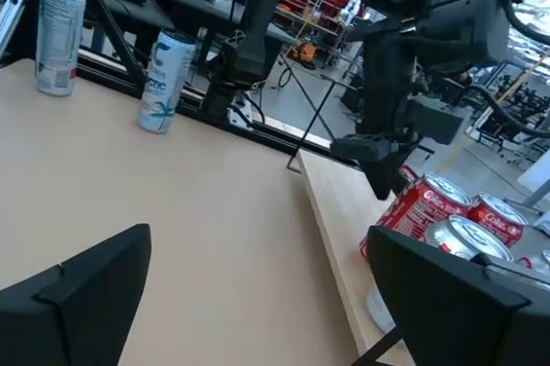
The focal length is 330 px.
Is the target, the red Coke can seen at (x=491, y=212), left or right of where the fingers are?
Right.
50 cm forward along the gripper axis — would that still leave it short of the red Coke can seen at (x=491, y=212)?
No.
